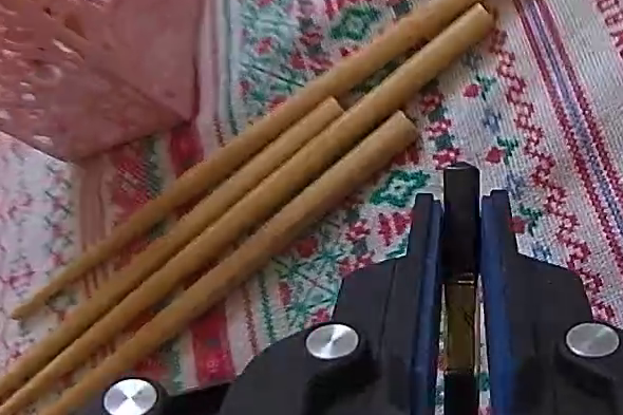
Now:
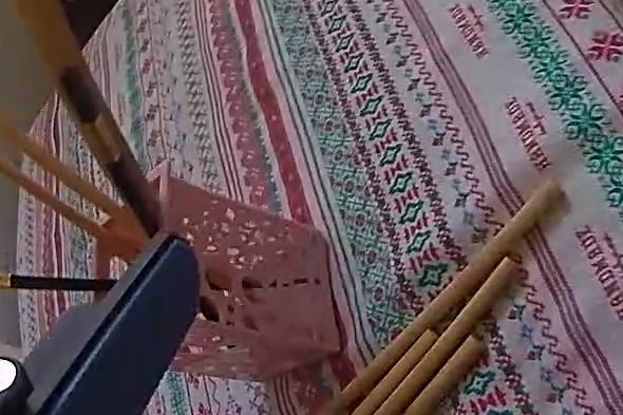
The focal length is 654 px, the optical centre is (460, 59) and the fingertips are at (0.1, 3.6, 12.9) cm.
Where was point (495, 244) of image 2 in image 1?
out of view
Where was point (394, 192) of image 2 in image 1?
out of view
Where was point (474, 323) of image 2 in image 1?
[407, 96]
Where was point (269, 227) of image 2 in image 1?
out of view
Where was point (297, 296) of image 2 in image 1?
[147, 29]
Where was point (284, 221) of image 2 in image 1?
out of view
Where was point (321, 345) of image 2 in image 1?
[165, 102]
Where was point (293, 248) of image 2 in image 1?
out of view
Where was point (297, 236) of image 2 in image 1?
out of view
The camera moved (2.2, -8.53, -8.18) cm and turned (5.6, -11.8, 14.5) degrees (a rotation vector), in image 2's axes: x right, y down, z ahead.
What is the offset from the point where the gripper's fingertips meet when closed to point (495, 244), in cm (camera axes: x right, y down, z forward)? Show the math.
In image 1: out of view, so can't triangulate
Estimated depth: about 26.4 cm
Right of the camera: about 1.5 cm
Down from the camera: about 7.7 cm
Offset = (right, down, depth) - fingertips = (1.5, 7.7, 26.4) - (0.1, 3.6, 12.9) = (1.4, 4.1, 13.5) cm
Between the fingers? no
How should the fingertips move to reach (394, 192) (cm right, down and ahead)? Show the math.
In image 1: out of view, so can't triangulate
Estimated depth: about 31.8 cm
Right of the camera: about -3.3 cm
Down from the camera: about 6.6 cm
Offset = (right, down, depth) - fingertips = (-3.3, 6.6, 31.8) - (0.1, 3.6, 12.9) = (-3.4, 3.0, 18.9) cm
Between the fingers? no
